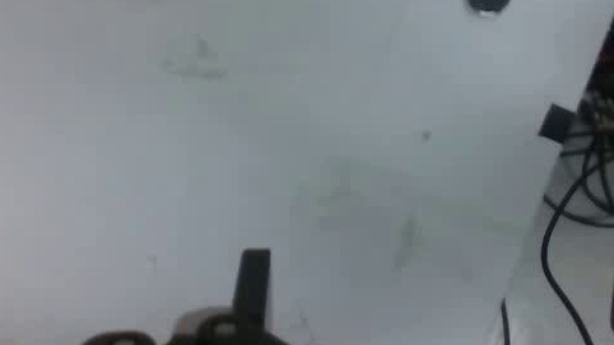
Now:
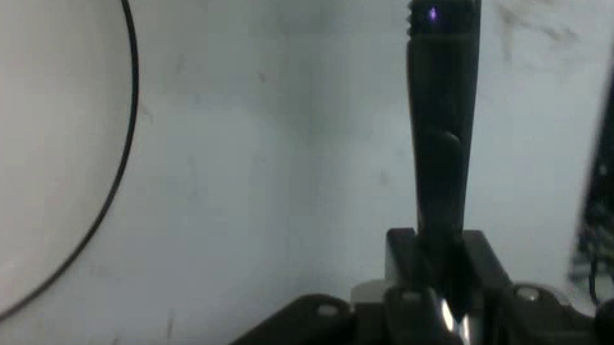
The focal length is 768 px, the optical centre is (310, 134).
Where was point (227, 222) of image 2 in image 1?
out of view
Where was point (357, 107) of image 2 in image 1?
out of view
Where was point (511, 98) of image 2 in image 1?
out of view
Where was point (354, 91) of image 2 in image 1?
out of view
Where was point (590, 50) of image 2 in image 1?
out of view
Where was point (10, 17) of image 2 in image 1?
out of view
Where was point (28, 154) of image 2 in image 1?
out of view
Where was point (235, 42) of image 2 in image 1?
out of view
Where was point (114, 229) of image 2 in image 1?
out of view
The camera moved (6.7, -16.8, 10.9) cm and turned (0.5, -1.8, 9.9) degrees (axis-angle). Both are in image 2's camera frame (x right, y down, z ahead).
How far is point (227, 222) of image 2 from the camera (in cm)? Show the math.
In image 1: out of view, so can't triangulate
Estimated depth: about 28.9 cm
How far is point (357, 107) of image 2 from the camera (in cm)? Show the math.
In image 1: out of view, so can't triangulate
Estimated depth: about 28.5 cm
